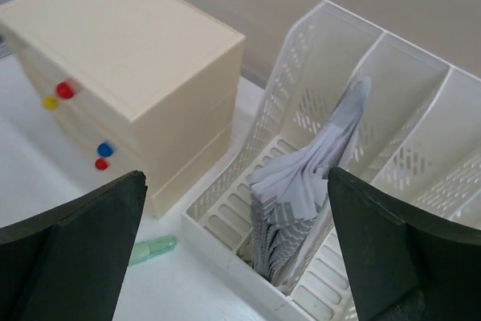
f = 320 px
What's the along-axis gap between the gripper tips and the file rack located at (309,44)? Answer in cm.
~26.4 cm
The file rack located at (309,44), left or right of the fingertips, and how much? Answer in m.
0.085 m right
